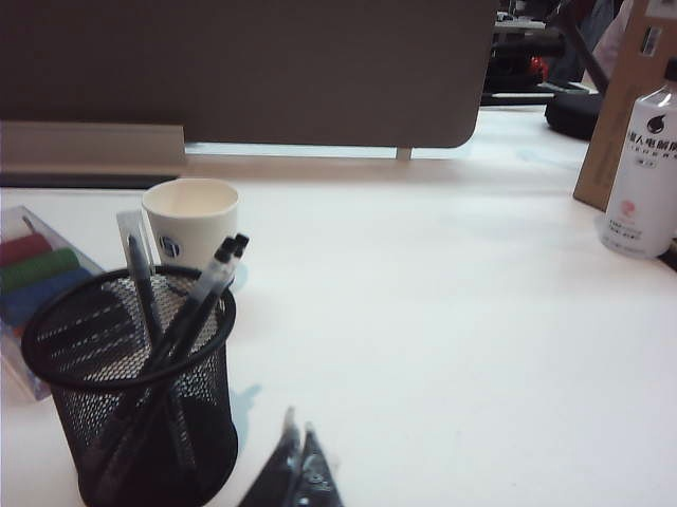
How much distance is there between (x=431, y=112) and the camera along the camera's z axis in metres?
0.699

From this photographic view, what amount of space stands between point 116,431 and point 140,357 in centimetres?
7.1

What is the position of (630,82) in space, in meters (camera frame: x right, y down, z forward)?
(0.326, -0.193, 0.549)

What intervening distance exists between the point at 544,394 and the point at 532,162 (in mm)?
530

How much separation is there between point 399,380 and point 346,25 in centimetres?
48.5

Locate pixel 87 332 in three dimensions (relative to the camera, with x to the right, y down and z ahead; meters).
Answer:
(-0.132, 0.041, 0.248)

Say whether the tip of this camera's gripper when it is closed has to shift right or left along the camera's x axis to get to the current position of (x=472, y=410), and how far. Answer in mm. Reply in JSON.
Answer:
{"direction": "right", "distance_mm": 91}

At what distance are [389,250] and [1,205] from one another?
16.98 inches

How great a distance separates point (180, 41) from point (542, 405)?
23.13 inches

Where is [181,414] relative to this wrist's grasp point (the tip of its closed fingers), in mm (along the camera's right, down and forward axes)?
(-63, 34, 116)

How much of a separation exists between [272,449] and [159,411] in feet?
0.315

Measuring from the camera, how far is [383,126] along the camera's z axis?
2.309ft

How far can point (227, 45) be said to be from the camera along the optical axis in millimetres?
628

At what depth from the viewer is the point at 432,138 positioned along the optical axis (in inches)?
28.38

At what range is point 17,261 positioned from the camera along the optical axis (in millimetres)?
373

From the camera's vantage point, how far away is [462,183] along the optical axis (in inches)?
26.50

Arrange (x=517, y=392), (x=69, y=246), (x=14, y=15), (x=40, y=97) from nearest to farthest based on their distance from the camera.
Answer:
(x=517, y=392)
(x=69, y=246)
(x=14, y=15)
(x=40, y=97)

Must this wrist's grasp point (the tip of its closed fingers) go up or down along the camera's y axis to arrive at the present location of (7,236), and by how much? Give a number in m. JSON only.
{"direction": "up", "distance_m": 0.050}

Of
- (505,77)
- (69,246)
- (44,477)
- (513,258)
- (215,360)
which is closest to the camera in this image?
(215,360)

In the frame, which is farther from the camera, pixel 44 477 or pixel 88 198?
pixel 88 198

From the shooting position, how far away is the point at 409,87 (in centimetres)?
67.7

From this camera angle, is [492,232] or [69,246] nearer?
[69,246]

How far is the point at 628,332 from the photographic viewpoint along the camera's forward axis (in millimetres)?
392

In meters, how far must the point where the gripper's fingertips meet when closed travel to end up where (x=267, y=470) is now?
0.189

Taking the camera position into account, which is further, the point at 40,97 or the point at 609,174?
the point at 40,97

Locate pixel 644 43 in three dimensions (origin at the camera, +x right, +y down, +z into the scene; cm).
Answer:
(32.9, -22.8, 52.7)

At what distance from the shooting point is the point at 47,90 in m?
0.637
